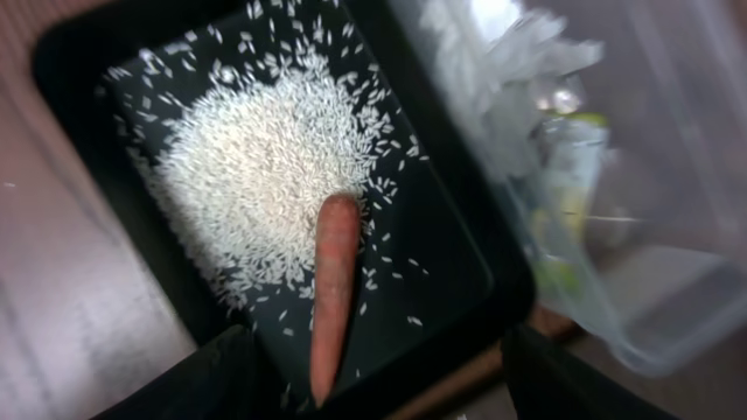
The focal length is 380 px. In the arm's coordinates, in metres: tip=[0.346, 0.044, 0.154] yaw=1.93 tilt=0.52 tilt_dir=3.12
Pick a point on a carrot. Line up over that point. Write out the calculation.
Carrot: at (339, 223)
Going straight down, the gripper lands at: (326, 272)
Gap right in the image: about 0.006 m
Gap up in the image: about 0.029 m
Image right, in the arm's axes = (cos(yaw), sin(yaw)) = (cos(1.93), sin(1.93)) = (-0.352, 0.936)
Image up, in the arm's axes = (-sin(yaw), cos(yaw)) = (-0.936, -0.352)
Move = gap right * image right + gap up * image up = 0.006 * (-0.352, 0.936) + 0.029 * (-0.936, -0.352) = (-0.029, -0.005) m
New position = tip + move = (0.346, 0.044) + (-0.029, -0.005) = (0.317, 0.039) m
Distance to move = sqrt((-0.029)^2 + (-0.005)^2) = 0.029 m
Lined up before moving (within 0.02 m)? 0.029 >= 0.02, so no
